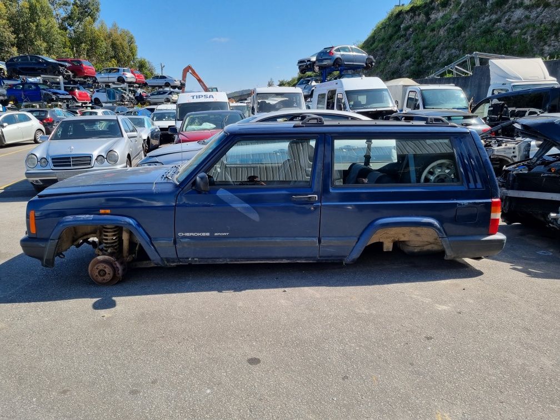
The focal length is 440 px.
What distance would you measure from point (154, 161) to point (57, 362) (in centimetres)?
554

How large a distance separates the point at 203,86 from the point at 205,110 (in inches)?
683

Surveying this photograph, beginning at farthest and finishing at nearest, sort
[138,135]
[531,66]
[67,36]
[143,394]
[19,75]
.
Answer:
[67,36]
[19,75]
[531,66]
[138,135]
[143,394]

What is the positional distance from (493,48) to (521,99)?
1828 cm

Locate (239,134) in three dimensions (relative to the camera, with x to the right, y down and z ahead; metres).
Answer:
(-0.40, -0.75, 4.33)

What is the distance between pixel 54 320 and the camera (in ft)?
12.3

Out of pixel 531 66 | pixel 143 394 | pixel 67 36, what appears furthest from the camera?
pixel 67 36

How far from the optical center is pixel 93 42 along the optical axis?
184 ft

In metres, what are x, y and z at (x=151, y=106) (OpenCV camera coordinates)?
(-7.59, -6.08, 25.77)

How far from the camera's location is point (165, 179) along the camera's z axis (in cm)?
453

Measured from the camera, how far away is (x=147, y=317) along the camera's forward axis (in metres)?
3.76

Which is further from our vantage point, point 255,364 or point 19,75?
point 19,75

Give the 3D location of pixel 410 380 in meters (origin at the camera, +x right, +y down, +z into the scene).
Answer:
(0.86, 1.12, 2.87)

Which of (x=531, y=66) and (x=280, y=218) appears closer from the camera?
(x=280, y=218)

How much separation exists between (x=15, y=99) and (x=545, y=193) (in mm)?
31324

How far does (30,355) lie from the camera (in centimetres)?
323

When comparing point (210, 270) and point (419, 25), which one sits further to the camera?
point (419, 25)

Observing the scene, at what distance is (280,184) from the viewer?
434 centimetres

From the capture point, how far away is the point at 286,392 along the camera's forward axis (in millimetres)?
2777

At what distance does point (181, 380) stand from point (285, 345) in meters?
0.81

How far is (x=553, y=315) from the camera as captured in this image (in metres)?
3.74

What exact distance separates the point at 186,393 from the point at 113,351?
0.81 m

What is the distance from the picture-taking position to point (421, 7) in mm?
36656
